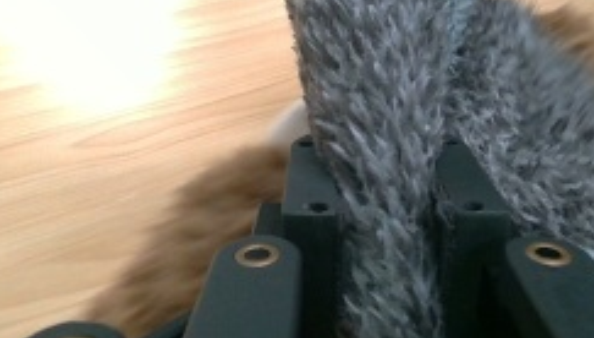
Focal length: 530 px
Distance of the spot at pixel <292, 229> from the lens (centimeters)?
8.4

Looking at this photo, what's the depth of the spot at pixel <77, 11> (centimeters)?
31.4

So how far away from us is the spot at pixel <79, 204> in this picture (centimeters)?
23.0

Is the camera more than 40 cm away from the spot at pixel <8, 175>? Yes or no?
No.

